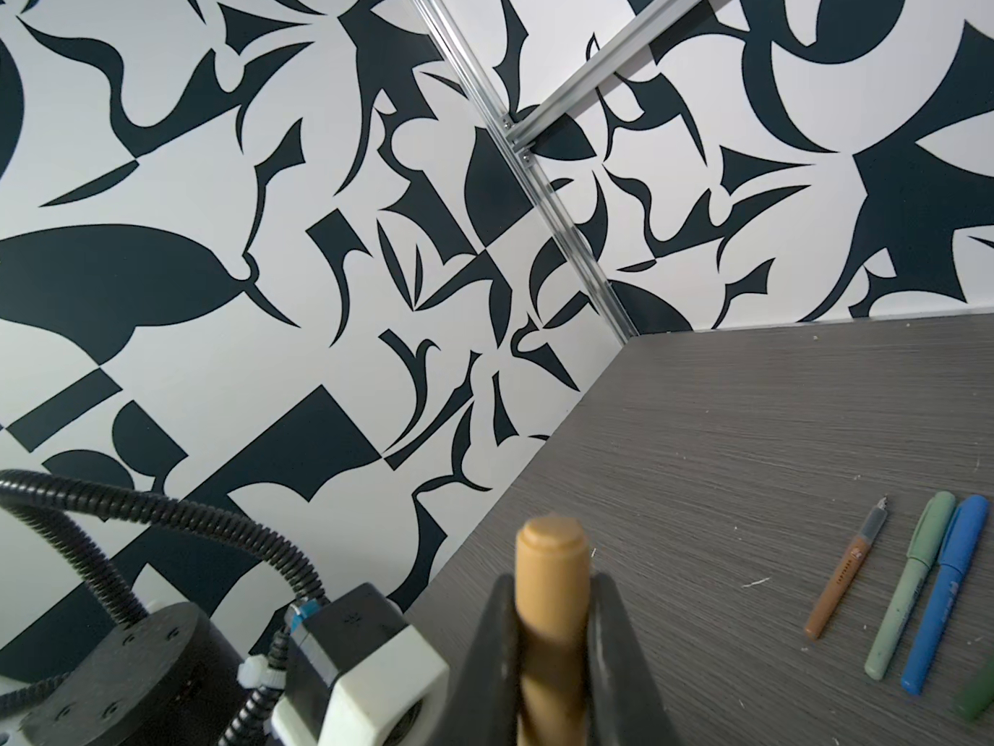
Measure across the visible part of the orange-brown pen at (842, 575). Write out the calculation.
Actual size ~ 12.0 cm
Edge pixels: (807, 635), (888, 500)
Size in the image = sqrt((888 - 807)**2 + (635 - 500)**2) = 157 px
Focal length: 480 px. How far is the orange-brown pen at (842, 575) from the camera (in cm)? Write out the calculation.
Depth = focal length * actual size / size in the image = 480 * 12.0 / 157 = 36.7 cm
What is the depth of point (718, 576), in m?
0.424
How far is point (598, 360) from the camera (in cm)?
94.7
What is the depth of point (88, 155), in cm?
57.3
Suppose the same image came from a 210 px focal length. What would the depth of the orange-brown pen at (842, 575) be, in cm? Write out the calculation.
Depth = focal length * actual size / size in the image = 210 * 12.0 / 157 = 16.1 cm
